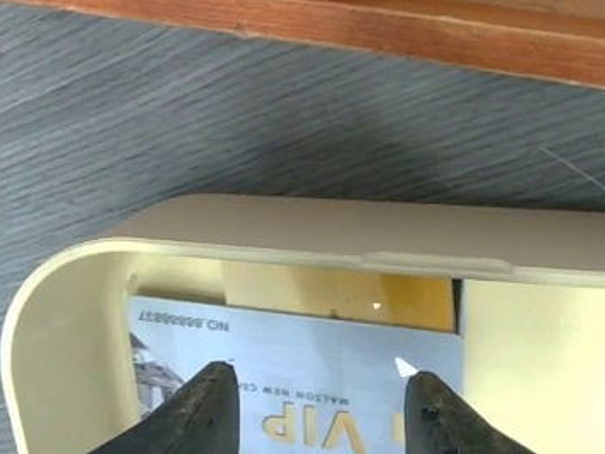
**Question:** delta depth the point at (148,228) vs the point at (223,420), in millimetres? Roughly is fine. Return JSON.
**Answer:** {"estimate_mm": 22}

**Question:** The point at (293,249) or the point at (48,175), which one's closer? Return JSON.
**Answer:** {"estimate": "point at (293,249)"}

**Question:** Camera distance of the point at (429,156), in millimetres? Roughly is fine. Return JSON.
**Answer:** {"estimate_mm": 162}

